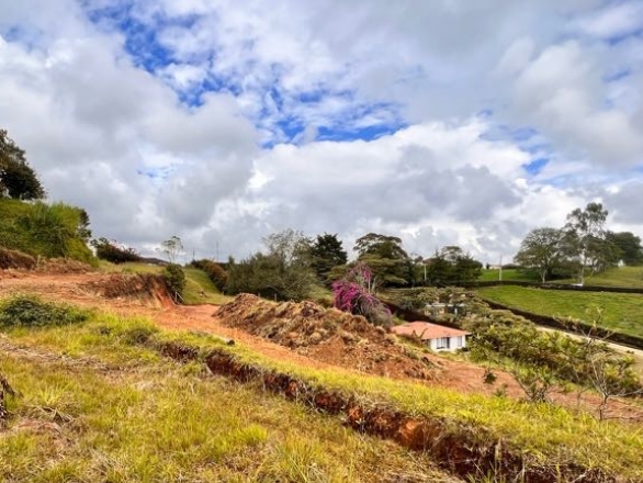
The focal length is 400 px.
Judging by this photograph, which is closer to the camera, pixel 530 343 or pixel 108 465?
pixel 108 465

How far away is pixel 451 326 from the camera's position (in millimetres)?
26008

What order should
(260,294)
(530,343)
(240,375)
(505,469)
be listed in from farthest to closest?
(260,294) > (530,343) > (240,375) > (505,469)

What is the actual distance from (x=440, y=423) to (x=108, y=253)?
84.0 feet

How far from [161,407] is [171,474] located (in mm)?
1343

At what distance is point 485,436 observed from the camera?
3.50m

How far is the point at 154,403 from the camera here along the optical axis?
12.7 feet

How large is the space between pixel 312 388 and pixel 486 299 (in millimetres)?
29580

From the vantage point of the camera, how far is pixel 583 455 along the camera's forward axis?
3242 millimetres

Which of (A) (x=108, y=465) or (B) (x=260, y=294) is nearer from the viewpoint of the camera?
(A) (x=108, y=465)

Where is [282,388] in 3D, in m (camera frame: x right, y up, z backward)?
(-0.54, -1.93, -5.00)

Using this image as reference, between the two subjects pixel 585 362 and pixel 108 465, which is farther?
pixel 585 362

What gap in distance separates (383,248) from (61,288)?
32184mm

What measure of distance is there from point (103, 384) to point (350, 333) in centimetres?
724

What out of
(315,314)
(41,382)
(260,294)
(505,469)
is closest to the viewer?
(505,469)

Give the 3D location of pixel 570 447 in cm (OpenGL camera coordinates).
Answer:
(184, -162, -334)

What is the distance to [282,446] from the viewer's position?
3.24 m

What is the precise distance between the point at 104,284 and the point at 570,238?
39955 mm

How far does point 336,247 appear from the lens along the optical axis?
42383mm

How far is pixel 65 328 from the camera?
6680mm

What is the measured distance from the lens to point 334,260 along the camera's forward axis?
4109cm

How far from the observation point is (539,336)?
6.58 metres

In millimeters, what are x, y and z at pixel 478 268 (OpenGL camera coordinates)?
(14804, -3296, -43980)
